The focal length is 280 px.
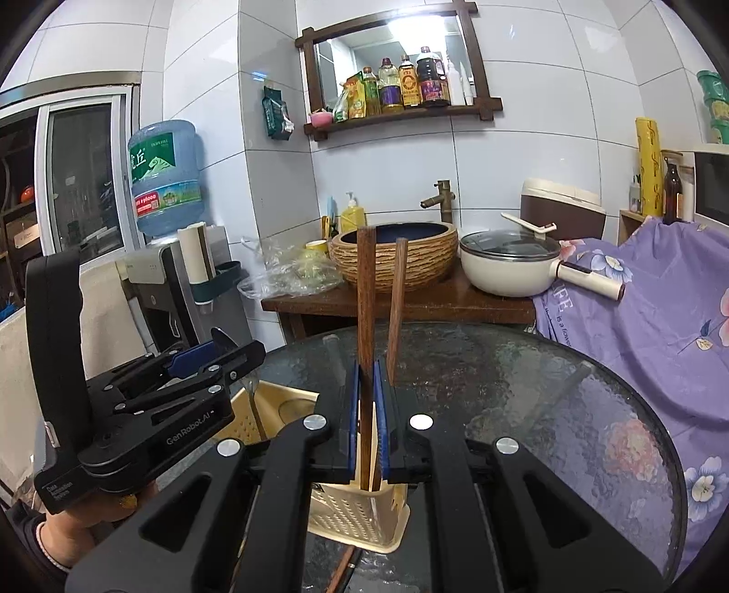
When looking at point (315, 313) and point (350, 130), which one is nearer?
point (315, 313)

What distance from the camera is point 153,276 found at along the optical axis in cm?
68.6

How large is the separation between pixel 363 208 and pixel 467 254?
0.577m

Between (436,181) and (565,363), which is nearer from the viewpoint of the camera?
(565,363)

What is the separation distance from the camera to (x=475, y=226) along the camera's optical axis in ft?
3.219

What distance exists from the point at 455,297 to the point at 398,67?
2.838 feet

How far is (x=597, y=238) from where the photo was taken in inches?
24.69

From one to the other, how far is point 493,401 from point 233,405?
337 mm

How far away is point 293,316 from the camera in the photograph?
33.89 inches

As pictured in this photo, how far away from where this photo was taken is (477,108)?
74.8cm

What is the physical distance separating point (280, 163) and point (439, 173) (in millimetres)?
588

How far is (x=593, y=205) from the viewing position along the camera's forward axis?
61.0 cm

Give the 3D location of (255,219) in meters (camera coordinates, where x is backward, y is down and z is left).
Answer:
(-0.825, -0.239, 0.345)

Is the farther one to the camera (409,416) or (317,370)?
(317,370)

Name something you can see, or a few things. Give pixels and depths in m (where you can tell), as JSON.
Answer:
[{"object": "basket", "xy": [351, 516], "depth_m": 0.146}, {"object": "loose chopstick", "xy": [397, 310], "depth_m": 0.174}, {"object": "held chopstick", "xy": [366, 297]}]

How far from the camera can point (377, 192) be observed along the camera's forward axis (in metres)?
1.063

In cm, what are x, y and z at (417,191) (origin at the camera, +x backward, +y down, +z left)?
(-100.8, -39.2, -20.4)

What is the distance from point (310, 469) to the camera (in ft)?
0.209
